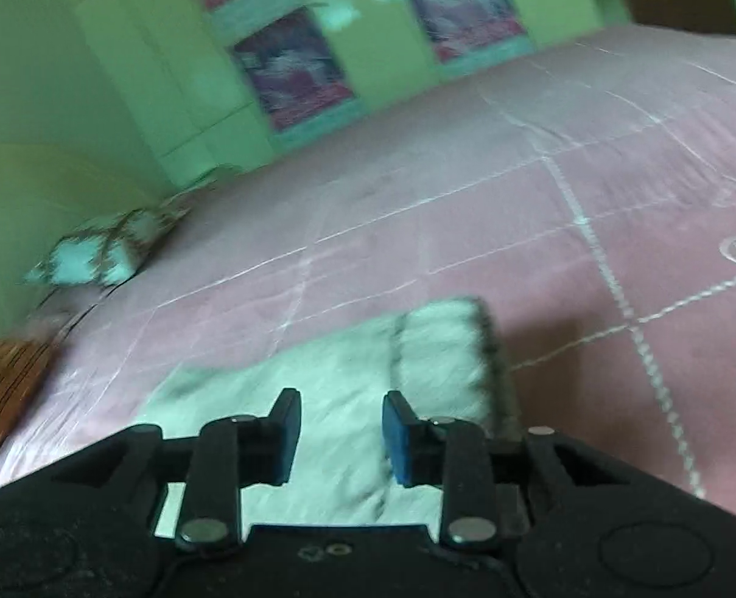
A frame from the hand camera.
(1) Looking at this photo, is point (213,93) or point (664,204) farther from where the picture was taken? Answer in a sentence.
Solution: Point (213,93) is further away.
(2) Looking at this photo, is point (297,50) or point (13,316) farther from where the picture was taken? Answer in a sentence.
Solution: Point (297,50) is further away.
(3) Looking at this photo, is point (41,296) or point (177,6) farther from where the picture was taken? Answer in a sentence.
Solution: Point (177,6) is further away.
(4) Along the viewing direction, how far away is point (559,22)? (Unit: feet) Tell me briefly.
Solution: About 5.0 feet from the camera.
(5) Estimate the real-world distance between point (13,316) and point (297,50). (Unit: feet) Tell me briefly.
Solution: Roughly 4.9 feet.
